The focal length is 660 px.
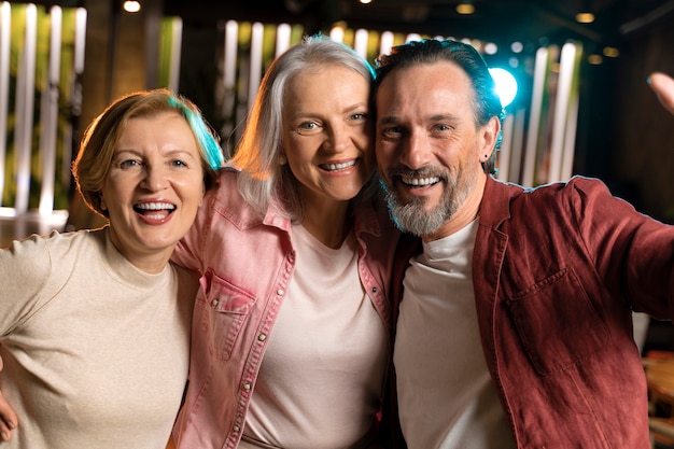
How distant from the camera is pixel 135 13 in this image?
24.8ft

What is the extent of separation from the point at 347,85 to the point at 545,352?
872 millimetres

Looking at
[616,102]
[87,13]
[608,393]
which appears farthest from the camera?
[616,102]

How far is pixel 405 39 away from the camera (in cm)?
995

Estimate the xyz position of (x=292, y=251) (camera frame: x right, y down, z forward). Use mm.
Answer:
(-128, 77, 1896)

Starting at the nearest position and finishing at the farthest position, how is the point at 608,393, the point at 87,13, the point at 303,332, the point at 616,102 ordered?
the point at 608,393, the point at 303,332, the point at 87,13, the point at 616,102

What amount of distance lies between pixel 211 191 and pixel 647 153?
7894 millimetres

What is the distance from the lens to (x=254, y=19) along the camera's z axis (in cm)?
938

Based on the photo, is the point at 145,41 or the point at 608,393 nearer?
the point at 608,393

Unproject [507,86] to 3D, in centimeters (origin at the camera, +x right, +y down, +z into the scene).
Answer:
(170, -137, 658)

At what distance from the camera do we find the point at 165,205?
160 cm

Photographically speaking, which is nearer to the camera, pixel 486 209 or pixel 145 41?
pixel 486 209

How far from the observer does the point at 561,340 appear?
1.50 meters

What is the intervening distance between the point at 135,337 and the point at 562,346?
39.5 inches

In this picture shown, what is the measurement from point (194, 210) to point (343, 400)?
67 cm

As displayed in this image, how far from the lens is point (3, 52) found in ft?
32.9

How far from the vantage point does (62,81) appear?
1002 cm

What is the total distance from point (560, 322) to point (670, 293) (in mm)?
262

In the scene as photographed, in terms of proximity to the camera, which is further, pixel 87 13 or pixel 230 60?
pixel 230 60

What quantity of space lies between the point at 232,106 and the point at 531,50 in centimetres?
431

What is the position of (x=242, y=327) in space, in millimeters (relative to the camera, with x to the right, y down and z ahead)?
(-262, 287, 1837)

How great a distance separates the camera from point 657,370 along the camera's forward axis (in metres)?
3.98

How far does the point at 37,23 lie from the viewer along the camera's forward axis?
991 cm
